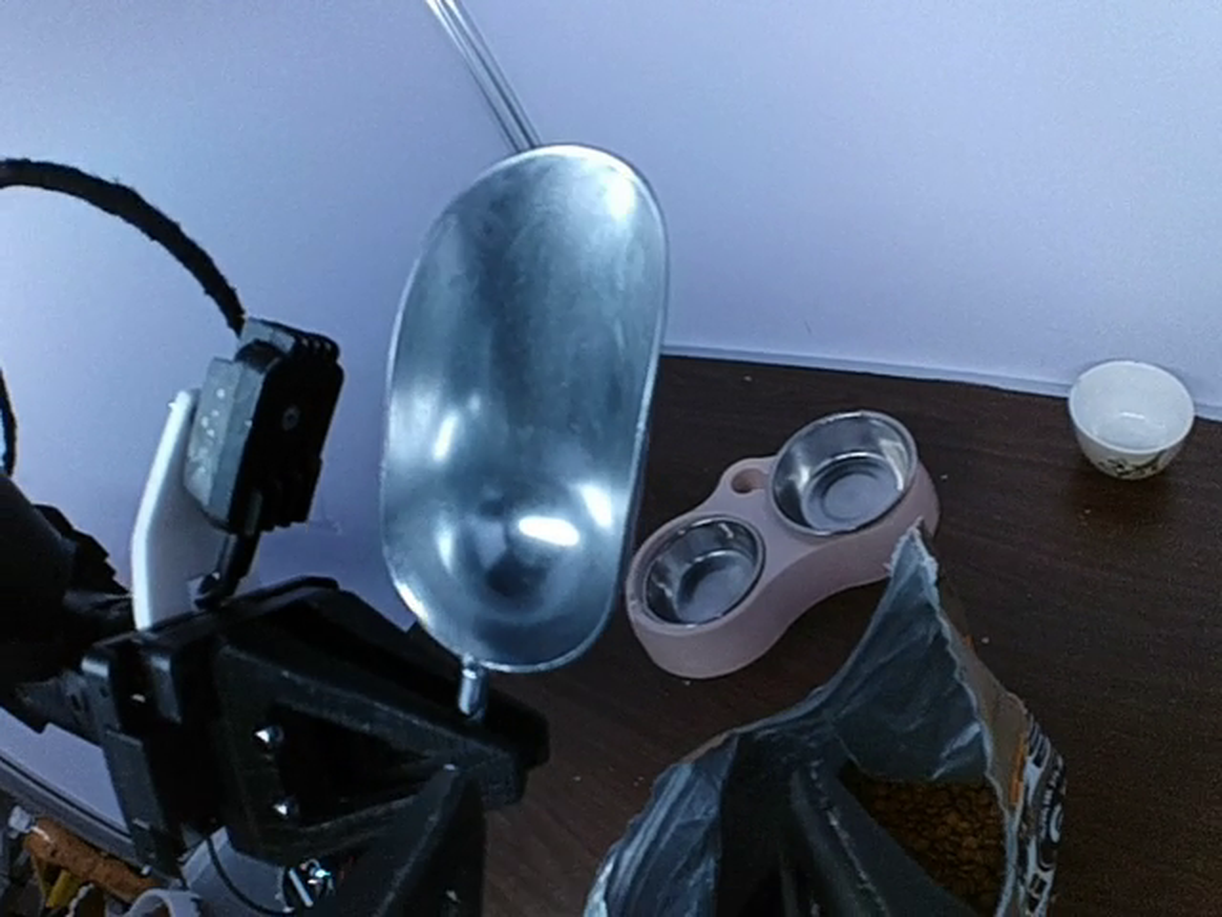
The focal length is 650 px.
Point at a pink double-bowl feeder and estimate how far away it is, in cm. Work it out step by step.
Pixel: (783, 535)
Endpoints: (634, 634), (916, 451)
Span in the image = √((916 − 634)² + (634 − 451)²) = 336 px
Actual span ≈ 29.1 cm
Distance = focal length × actual span / span in the image = 650 × 29.1 / 336 = 56.3 cm
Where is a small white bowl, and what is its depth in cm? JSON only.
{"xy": [1129, 417], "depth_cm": 46.5}
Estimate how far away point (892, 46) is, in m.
0.455
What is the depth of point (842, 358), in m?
0.764
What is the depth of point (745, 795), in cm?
17.8
